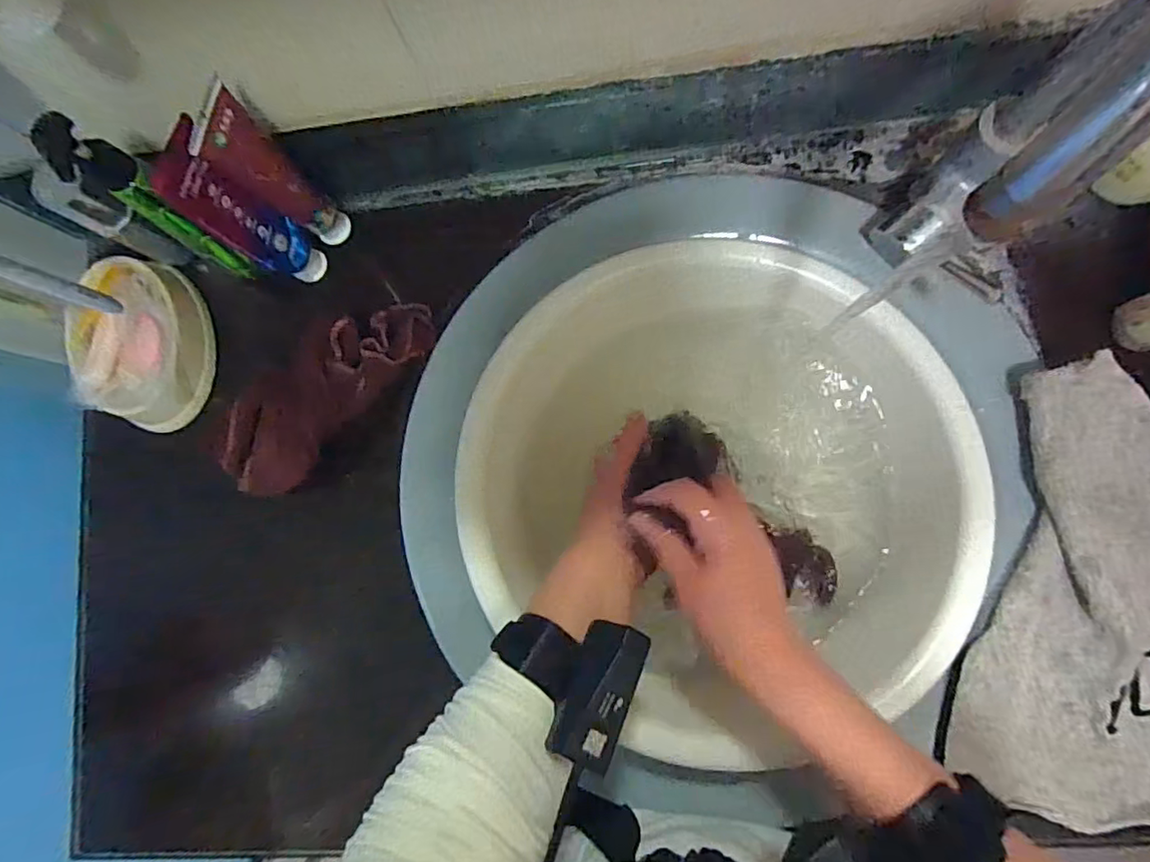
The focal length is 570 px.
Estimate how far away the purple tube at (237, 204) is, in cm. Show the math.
Endpoints: (170, 134), (319, 280)
Real size ≈ 15.7 cm
Size in the image = √((319 − 170)² + (280 − 134)²) = 209 px
Depth = focal length × real size ÷ size in the image = 570 × 15.7 ÷ 209 = 42.8 cm
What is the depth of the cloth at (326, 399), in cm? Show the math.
Endpoints: (421, 304), (241, 491)
Real size ≈ 20.7 cm
Size in the image = √((421 − 241)² + (491 − 304)²) = 260 px
Depth = focal length × real size ÷ size in the image = 570 × 20.7 ÷ 260 = 45.4 cm
